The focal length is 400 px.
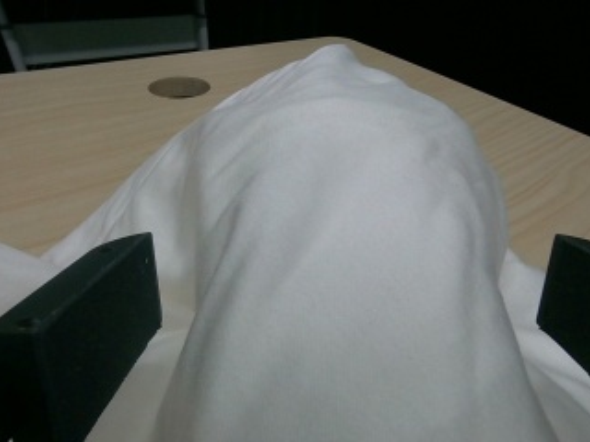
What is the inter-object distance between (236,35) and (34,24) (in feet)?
3.412

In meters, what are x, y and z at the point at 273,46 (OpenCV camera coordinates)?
(-0.023, -0.194, 0.445)

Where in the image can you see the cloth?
(338, 229)

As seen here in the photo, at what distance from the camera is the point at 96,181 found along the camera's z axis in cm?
22.4

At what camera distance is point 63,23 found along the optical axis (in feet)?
5.358

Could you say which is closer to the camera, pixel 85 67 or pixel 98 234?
pixel 98 234

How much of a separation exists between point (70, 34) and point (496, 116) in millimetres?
1846

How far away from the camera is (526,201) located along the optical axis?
0.238 m

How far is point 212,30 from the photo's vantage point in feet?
7.282

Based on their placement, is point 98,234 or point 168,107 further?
point 168,107

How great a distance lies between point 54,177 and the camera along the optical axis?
22.5cm

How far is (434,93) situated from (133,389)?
0.346 meters

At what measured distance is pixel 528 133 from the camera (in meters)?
0.311

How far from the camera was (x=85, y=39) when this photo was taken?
5.591 feet

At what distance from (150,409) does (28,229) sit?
0.126 m

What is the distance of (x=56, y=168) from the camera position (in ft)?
0.760

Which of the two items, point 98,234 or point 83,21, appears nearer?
point 98,234

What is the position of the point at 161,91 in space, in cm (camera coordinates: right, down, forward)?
(-10.8, -10.6, 32.9)
